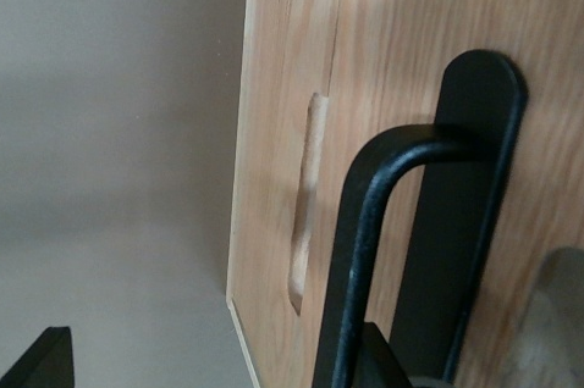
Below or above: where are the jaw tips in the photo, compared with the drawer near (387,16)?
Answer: below
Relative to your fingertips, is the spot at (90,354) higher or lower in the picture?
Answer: lower
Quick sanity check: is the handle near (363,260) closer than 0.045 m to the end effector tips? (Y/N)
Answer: N
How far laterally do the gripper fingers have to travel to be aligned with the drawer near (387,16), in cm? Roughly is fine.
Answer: 6 cm right
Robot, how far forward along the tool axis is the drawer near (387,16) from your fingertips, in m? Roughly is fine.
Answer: about 0.02 m
